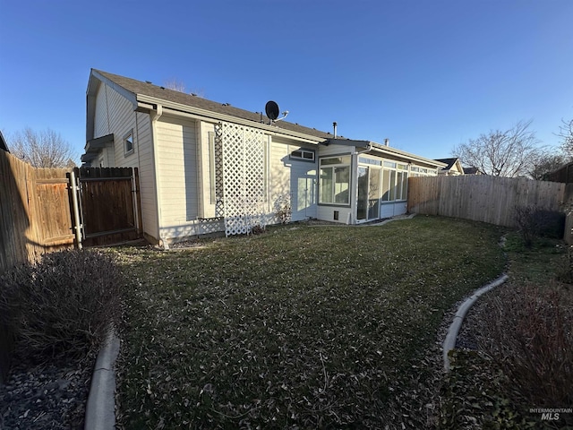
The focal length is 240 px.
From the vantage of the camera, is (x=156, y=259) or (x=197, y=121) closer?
(x=156, y=259)

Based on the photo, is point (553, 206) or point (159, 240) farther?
point (553, 206)

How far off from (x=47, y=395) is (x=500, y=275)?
6.75 meters

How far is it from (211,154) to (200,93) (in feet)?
57.6

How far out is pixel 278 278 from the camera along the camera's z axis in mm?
4301

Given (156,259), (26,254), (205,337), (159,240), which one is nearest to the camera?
(205,337)

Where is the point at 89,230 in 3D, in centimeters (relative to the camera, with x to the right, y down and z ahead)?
(-549, 44, 682)

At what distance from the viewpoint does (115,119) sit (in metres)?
9.32

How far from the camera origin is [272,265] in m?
4.95

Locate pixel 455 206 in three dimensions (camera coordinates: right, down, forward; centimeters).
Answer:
(849, -43, 1229)

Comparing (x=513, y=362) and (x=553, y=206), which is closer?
(x=513, y=362)

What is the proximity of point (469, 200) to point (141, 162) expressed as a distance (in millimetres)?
13889

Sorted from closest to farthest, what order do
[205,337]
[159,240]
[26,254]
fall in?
[205,337]
[26,254]
[159,240]

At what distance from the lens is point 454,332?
2.91 meters

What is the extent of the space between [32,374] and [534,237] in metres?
10.8

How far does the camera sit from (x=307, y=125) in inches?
611

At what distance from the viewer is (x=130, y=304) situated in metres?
3.35

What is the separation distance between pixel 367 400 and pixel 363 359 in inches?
17.5

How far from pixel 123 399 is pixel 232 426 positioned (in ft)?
3.00

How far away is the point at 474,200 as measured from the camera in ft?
37.9

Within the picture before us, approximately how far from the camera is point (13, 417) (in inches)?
67.1

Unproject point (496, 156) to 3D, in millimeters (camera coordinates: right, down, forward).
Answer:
(21254, -5937, 24719)

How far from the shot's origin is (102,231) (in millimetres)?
7020
